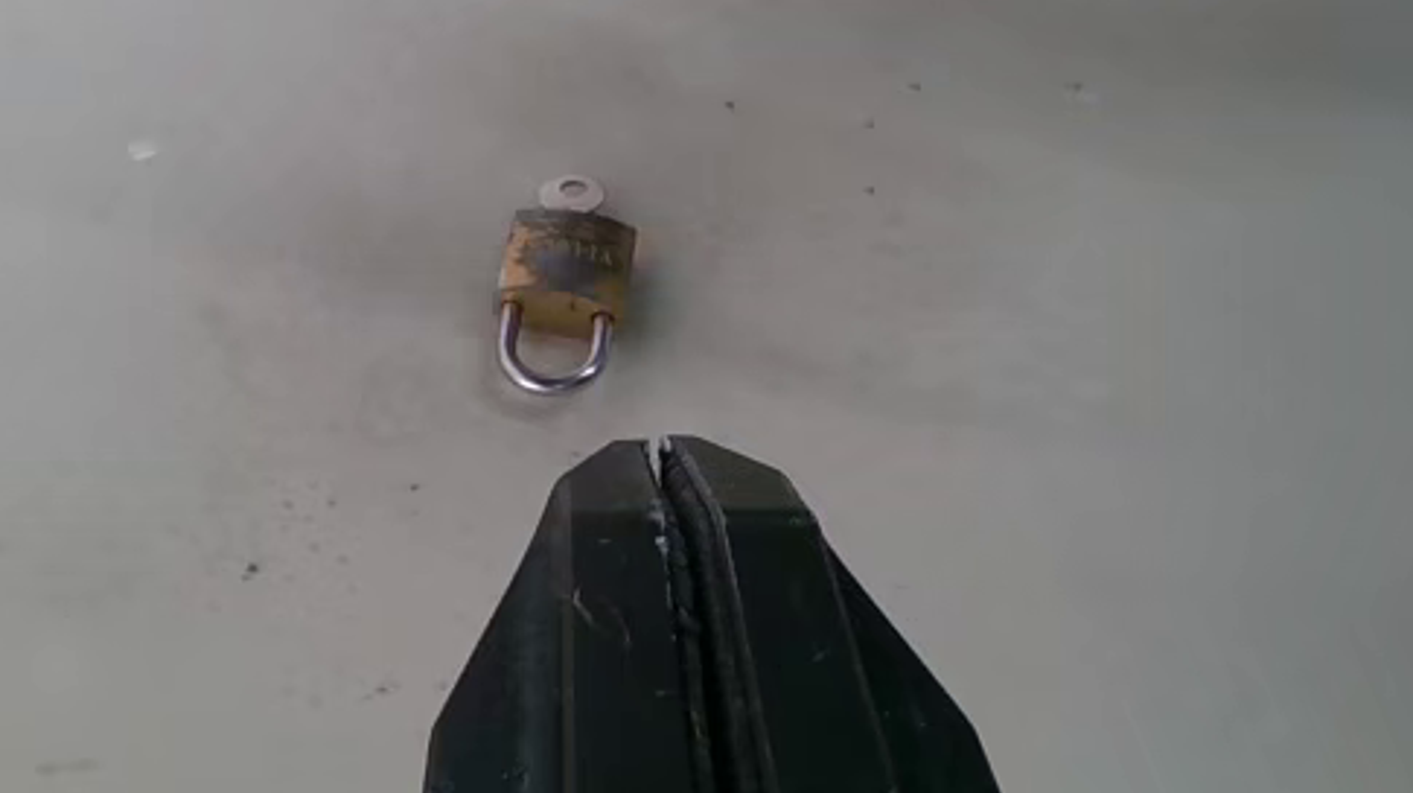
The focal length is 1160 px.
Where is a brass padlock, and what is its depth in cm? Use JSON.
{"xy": [563, 281], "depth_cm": 20.3}
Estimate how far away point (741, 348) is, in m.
0.213
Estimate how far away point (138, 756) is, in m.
0.158
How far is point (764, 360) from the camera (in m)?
0.211
